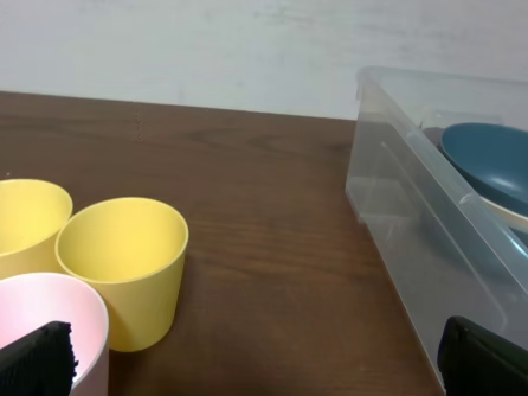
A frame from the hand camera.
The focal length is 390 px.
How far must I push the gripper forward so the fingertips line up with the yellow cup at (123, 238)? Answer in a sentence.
To be level with the yellow cup at (123, 238), the gripper must still advance 16.4 centimetres.
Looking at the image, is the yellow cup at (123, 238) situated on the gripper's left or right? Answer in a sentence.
Relative to the gripper, the yellow cup at (123, 238) is on the left.
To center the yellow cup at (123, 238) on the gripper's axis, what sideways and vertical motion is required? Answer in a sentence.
Aligning the claw with the yellow cup at (123, 238) in gripper coordinates takes 8.9 centimetres left and 7.1 centimetres down.
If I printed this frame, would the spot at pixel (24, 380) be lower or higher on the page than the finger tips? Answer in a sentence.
In the frame, the spot at pixel (24, 380) appears lower than the finger tips.
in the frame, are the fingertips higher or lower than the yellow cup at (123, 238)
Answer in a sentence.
In the frame, the fingertips appear lower than the yellow cup at (123, 238).
